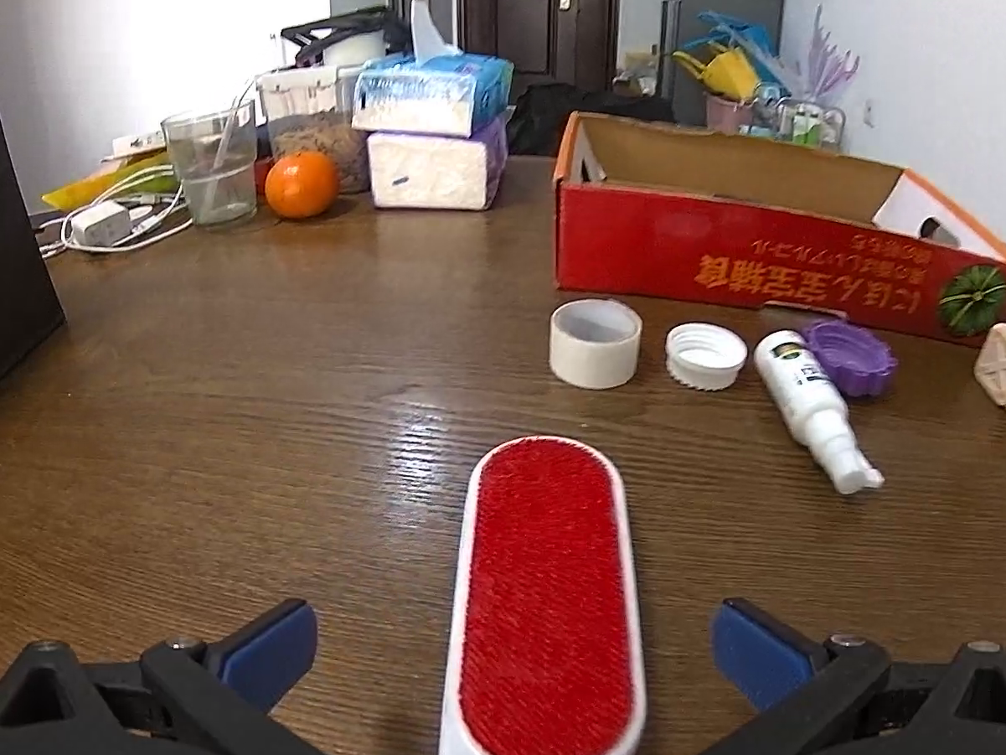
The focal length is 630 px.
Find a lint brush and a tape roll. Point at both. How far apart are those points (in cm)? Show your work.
Lint brush: at (544, 611), depth ~ 17.4 cm
Tape roll: at (594, 341), depth ~ 31.7 cm
Offset in the image plane ~ 10.6 cm
Depth offset = 31.7 - 17.4 = 14.3 cm
Straight-line distance = sqrt(offset in the image plane**2 + depth offset**2) = sqrt(10.6**2 + 14.3**2) = 17.8 cm
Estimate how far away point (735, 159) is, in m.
0.500
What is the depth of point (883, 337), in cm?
35.3
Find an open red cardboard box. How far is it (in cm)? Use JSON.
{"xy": [771, 260], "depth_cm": 34.1}
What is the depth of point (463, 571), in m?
0.186
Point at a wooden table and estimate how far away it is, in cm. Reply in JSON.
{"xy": [267, 411], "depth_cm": 28.8}
